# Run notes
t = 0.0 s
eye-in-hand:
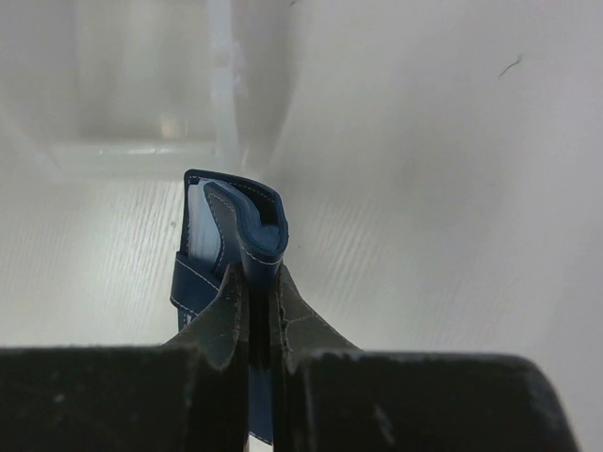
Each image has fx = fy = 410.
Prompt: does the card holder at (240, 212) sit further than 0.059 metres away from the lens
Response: yes

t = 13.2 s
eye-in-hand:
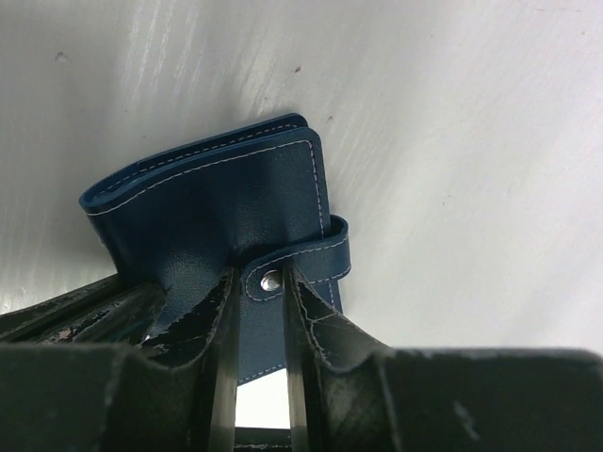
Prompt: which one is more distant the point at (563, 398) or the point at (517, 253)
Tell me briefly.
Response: The point at (517, 253), it's more distant.

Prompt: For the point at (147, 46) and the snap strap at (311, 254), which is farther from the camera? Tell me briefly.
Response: The snap strap at (311, 254) is deeper.

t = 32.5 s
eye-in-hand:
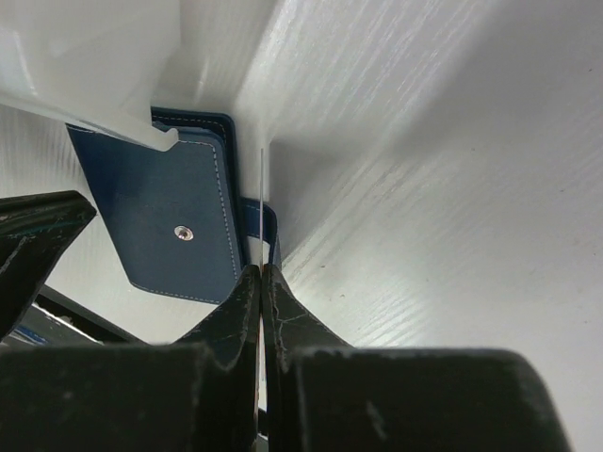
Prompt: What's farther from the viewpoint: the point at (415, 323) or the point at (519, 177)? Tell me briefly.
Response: The point at (415, 323), it's more distant.

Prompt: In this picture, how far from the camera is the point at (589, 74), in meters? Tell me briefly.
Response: 0.123 metres.

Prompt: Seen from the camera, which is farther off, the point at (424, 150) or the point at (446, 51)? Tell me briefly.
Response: The point at (424, 150) is more distant.

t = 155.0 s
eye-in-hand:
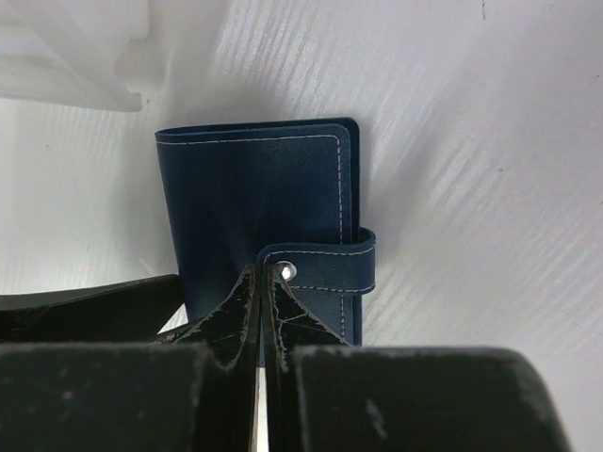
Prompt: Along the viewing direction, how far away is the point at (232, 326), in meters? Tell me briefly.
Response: Roughly 0.088 metres.

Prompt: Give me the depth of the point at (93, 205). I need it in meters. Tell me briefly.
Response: Roughly 0.186 metres from the viewpoint.

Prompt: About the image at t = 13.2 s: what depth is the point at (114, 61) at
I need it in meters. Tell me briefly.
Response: 0.113 metres, roughly.

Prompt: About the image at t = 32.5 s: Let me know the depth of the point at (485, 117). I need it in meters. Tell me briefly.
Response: About 0.137 metres.

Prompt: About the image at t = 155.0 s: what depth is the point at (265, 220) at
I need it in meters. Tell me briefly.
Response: Close to 0.155 metres.

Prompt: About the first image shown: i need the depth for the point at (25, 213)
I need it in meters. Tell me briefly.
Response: 0.261 metres from the camera.

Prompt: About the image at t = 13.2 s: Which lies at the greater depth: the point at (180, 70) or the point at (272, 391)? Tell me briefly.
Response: The point at (272, 391) is farther.

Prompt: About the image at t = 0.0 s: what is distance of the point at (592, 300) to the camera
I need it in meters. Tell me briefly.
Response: It's about 0.288 metres away.

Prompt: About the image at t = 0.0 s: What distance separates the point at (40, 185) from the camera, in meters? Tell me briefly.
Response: Maybe 0.259 metres.

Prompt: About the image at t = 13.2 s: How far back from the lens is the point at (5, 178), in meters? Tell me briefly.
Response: Looks like 0.117 metres.

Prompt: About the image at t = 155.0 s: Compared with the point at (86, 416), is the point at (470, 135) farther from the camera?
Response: yes

